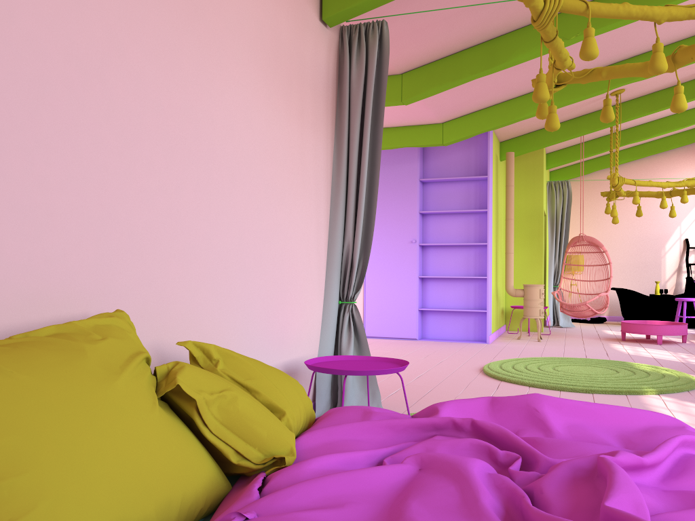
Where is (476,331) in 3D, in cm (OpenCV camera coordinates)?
(185, 92, 866)

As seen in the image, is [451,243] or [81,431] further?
[451,243]

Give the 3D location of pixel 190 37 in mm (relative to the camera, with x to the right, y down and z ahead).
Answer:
(-699, -1023, 2678)

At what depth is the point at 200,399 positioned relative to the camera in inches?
69.9

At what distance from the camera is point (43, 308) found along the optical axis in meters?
1.94

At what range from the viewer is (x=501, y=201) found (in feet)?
32.1

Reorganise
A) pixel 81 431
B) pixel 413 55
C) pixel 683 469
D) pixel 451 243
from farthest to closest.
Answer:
1. pixel 451 243
2. pixel 413 55
3. pixel 683 469
4. pixel 81 431

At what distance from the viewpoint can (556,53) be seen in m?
3.79

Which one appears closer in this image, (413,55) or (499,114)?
(413,55)

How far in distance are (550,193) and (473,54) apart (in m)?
6.49

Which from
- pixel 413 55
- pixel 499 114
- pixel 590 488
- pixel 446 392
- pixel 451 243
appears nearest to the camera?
pixel 590 488

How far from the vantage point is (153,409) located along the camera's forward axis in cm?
162

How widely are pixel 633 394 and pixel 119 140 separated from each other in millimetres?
4354

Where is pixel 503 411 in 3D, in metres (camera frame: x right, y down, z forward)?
(0.59, 0.55, 2.29)

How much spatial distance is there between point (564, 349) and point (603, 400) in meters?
3.34

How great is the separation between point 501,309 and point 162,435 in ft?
29.2

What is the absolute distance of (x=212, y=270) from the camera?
2849 mm

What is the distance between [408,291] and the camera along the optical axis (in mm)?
8753

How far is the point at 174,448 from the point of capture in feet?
5.28

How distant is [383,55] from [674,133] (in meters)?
10.4

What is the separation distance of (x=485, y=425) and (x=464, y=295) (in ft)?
22.5

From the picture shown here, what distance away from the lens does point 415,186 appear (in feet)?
28.7

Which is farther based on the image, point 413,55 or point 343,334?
point 413,55
